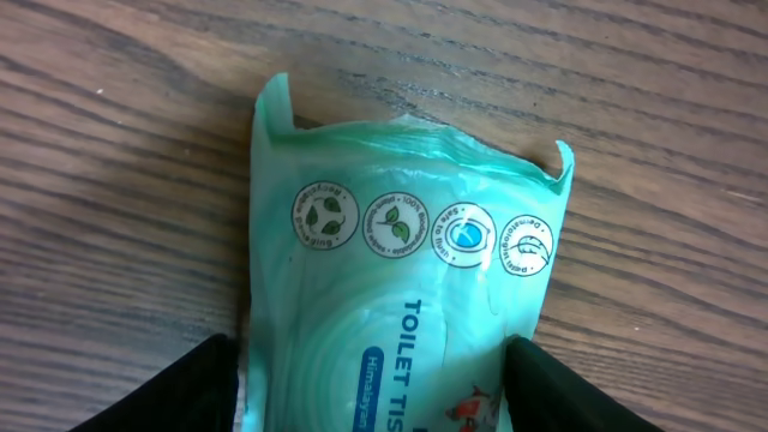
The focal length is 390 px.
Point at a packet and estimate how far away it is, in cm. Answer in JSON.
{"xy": [406, 220], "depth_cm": 7.9}
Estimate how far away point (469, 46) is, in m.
0.101
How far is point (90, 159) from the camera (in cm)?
9.3
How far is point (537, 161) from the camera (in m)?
0.108
